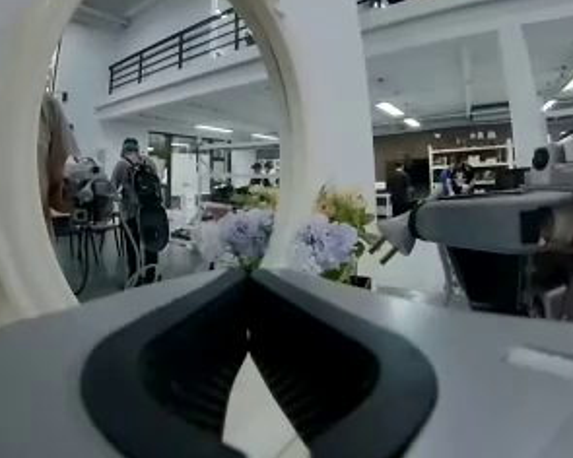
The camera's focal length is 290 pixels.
[request] How far off is point <478, 123> from whoever took this picture?
[reply] 5.18 m
[request] Taking depth into account, what's the distance between point <478, 123> and point <505, 68>?
[reply] 3.69 m
[request] Give me the depth of point <505, 68>.
[reply] 2.07 m
[request] Depth to point <303, 121>, please.
[reply] 0.56 m
[request] Between point <426, 61> and point <300, 255>, which is nearer the lens?
[reply] point <300, 255>
[request] What's the depth to point <338, 123>?
[reply] 0.75 m
[request] how far point <338, 123> from point <517, 45>
[reply] 2.61 m
